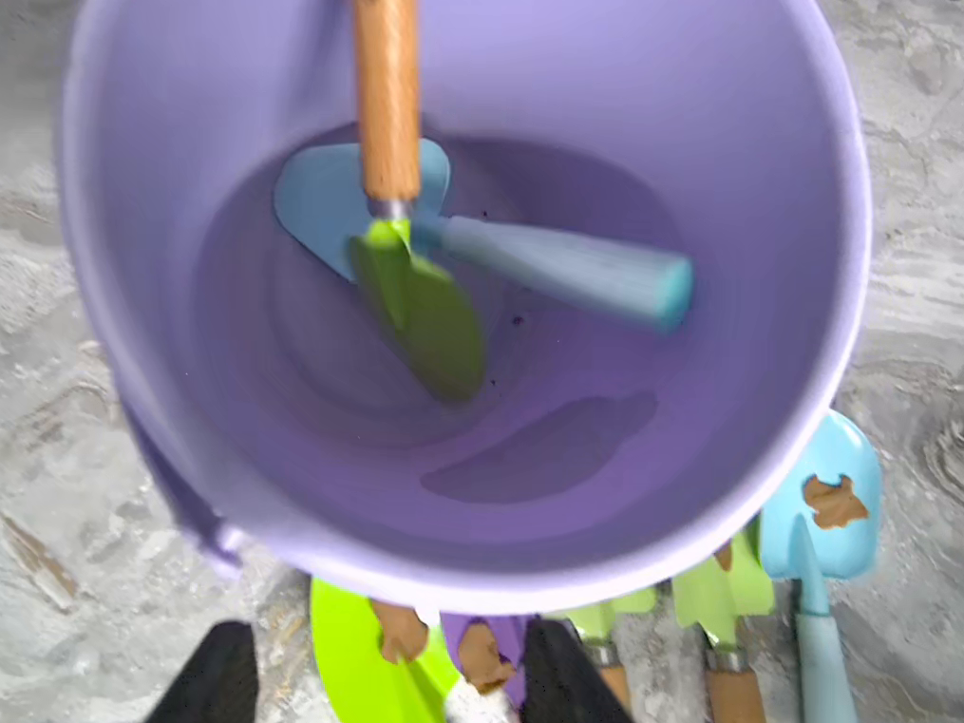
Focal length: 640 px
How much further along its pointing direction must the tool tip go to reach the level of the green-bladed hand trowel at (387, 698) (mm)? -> About 123 mm.
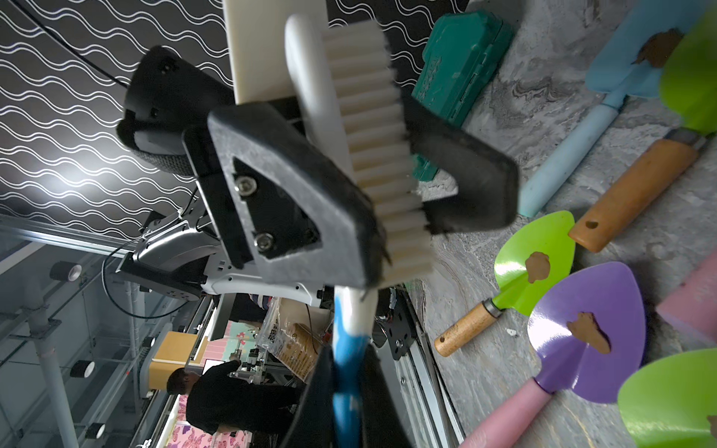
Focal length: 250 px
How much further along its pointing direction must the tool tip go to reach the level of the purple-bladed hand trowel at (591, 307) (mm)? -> About 86 mm.
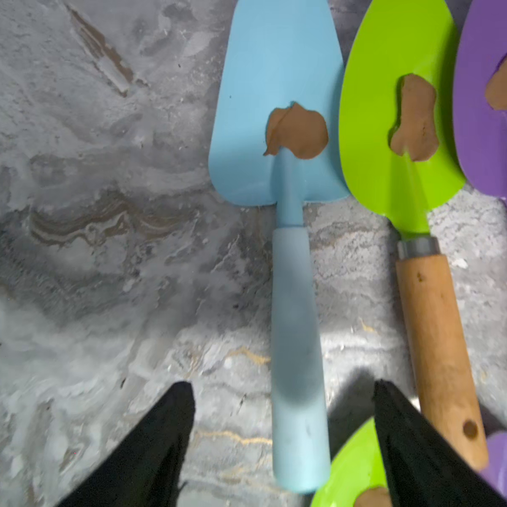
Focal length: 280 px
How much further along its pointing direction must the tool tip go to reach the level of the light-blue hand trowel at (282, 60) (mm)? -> About 86 mm.
